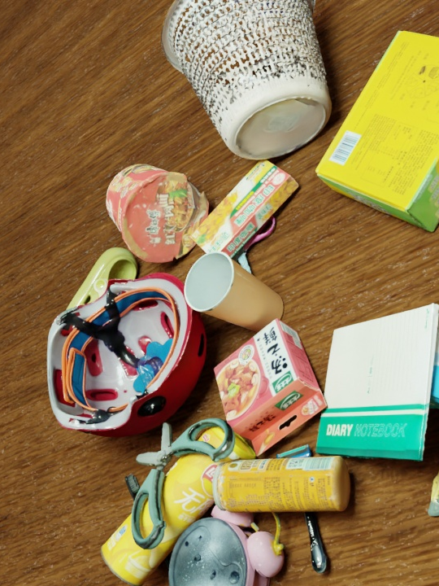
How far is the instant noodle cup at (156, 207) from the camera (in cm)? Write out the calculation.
Edges: (107, 212), (208, 212)
True span parallel to the image plane ≈ 15.2 cm
Span in the image = 208 − 107 = 101 px
Focal length ≈ 750 px
Depth = focal length × true span ÷ span in the image = 750 × 15.2 ÷ 101 = 112.9 cm
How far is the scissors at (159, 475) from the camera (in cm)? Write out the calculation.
Edges: (224, 419), (132, 535)
True span parallel to the image plane ≈ 17.1 cm
Span in the image = √((224 − 132)² + (535 − 419)²) = 148 px
Depth = focal length × true span ÷ span in the image = 750 × 17.1 ÷ 148 = 86.7 cm
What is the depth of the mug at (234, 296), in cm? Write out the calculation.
Edges: (199, 258), (280, 318)
True span parallel to the image plane ≈ 12.9 cm
Span in the image = √((280 − 199)² + (318 − 258)²) = 101 px
Depth = focal length × true span ÷ span in the image = 750 × 12.9 ÷ 101 = 95.8 cm
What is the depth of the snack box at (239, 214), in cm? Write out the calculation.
Edges: (281, 168), (204, 252)
True span parallel to the image plane ≈ 15.9 cm
Span in the image = √((281 − 204)² + (252 − 168)²) = 114 px
Depth = focal length × true span ÷ span in the image = 750 × 15.9 ÷ 114 = 104.6 cm
